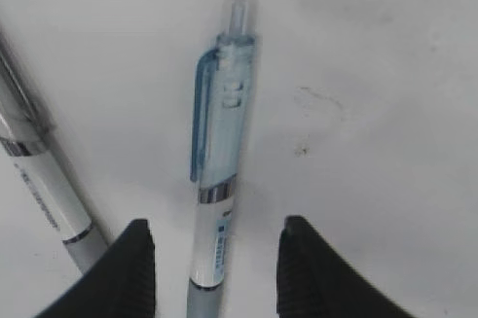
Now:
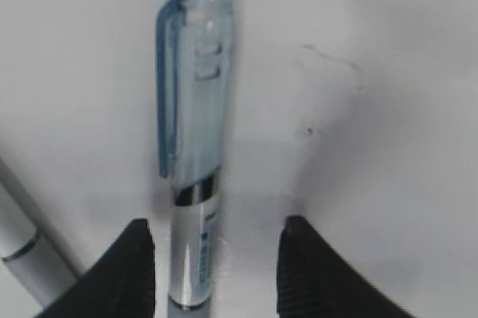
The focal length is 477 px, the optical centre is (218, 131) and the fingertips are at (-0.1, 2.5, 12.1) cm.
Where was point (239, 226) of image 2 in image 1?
[249, 224]
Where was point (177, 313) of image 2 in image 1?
[196, 293]
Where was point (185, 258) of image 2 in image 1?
[204, 246]
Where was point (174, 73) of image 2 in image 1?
[207, 103]
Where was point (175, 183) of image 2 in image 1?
[202, 186]
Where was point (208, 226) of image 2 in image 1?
[225, 220]
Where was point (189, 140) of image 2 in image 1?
[214, 152]
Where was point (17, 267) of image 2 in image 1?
[74, 249]
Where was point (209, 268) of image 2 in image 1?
[224, 256]
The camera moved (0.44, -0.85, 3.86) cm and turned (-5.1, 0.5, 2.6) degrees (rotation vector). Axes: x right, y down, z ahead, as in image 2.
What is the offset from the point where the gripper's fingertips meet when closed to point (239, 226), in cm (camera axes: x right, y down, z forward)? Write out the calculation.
In image 1: (249, 224)
Lens distortion: small
With the camera's turn undone = (249, 224) rotated by (5.1, -0.5, -2.6) degrees = (248, 179)
Shift in y = 179 - 226 = -47 px
Pixels from centre = 179 - 131 = 48 px
Depth = (focal length * move down - pixels from centre * move ahead) / shift = (477 * (-0.85) - 48 * 3.86) / (-47) = (-405.45 - 185.28) / (-47) = -590.73 / (-47) = 12.6 cm
Right of the camera = (x - centre x) * depth / focal length = (239 - 218) * 12.6 / 477 = 0.6 cm
Down from the camera = (y - centre y) * depth / focal length = (226 - 131) * 12.6 / 477 = 2.5 cm
Offset = (right, down, depth) - fingertips = (0.6, 2.5, 12.6) - (-0.1, 2.5, 12.1) = (0.7, 0.0, 0.5) cm
Between the fingers? yes
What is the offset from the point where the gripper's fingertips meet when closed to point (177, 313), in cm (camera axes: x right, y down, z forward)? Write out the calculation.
In image 1: (196, 293)
Lens distortion: small
With the camera's turn undone = (196, 293) rotated by (5.1, -0.5, -2.6) degrees = (199, 248)
Shift in y = 248 - 313 = -65 px
Pixels from centre = 248 - 131 = 117 px
Depth = (focal length * move down - pixels from centre * move ahead) / shift = (477 * (-0.85) - 117 * 3.86) / (-65) = (-405.45 - 451.62) / (-65) = -857.07 / (-65) = 13.2 cm
Right of the camera = (x - centre x) * depth / focal length = (177 - 218) * 13.2 / 477 = -1.1 cm
Down from the camera = (y - centre y) * depth / focal length = (313 - 131) * 13.2 / 477 = 5.0 cm
Offset = (right, down, depth) - fingertips = (-1.1, 5.0, 13.2) - (-0.1, 2.5, 12.1) = (-1.0, 2.5, 1.1) cm
Between the fingers? no
